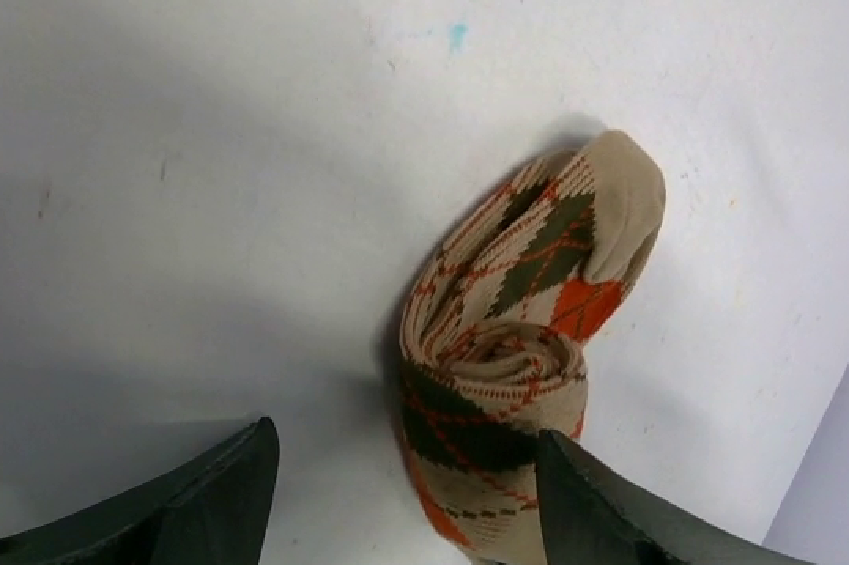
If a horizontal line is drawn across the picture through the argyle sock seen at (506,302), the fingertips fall below it.
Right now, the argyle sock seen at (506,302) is 0.055 m from the gripper tips.
